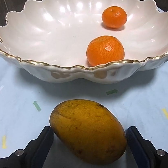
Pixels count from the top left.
### what is distance of the spot at pixel (132, 13) to the camera
0.220 metres

### what is distance of the white scalloped bowl at (71, 68) to the camera
0.088 metres

### what is distance of the yellow mango at (89, 132) to the camera
0.085 metres

### what is distance of the spot at pixel (7, 27) to the camera
0.156 metres

